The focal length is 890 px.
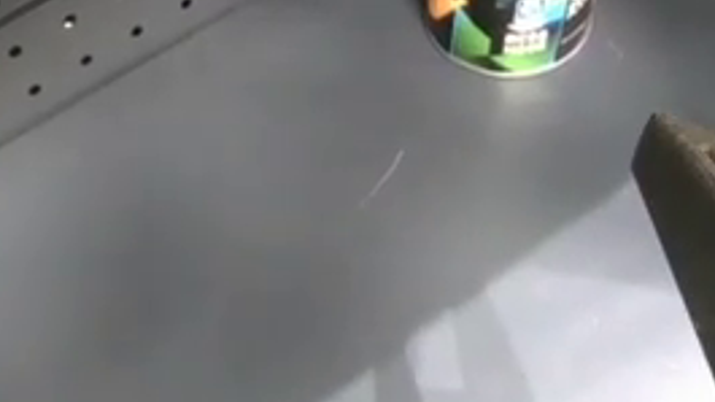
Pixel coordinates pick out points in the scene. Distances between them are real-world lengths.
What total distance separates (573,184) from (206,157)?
137 millimetres

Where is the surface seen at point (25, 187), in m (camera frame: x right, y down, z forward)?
(-0.130, -0.006, 0.338)

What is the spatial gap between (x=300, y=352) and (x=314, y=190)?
0.065 metres

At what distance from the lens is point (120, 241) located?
0.325 metres

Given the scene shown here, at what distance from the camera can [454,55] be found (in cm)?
36.6

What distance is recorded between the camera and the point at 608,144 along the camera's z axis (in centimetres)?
35.0

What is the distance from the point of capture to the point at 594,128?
0.354 meters

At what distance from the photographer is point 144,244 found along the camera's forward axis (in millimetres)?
324

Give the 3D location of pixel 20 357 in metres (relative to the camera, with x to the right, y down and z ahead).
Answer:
(-0.117, 0.054, 0.299)

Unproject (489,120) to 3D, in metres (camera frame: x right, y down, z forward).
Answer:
(0.050, -0.032, 0.355)

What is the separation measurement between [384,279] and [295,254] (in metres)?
0.033

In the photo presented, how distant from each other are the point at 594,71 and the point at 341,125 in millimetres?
103

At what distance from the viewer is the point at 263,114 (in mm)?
357

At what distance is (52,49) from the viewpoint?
337 mm

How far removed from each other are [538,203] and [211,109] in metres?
0.130

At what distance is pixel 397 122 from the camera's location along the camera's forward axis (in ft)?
1.162

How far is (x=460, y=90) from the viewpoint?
363 mm
